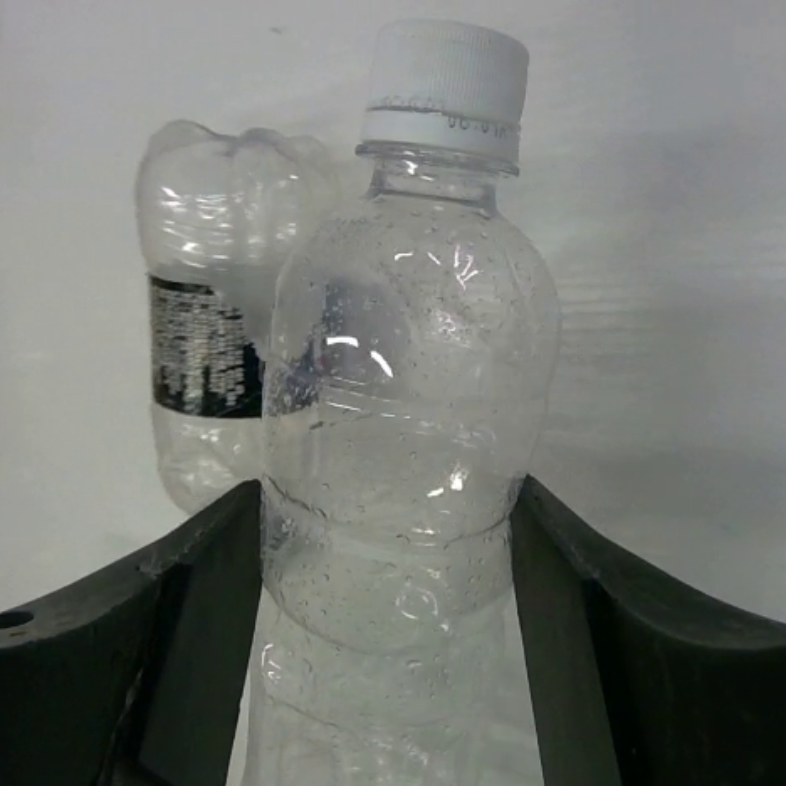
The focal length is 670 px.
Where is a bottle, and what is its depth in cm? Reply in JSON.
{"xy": [225, 202], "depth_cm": 18.6}
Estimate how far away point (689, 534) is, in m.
0.191
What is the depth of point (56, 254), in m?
0.311
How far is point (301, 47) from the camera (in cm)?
23.5
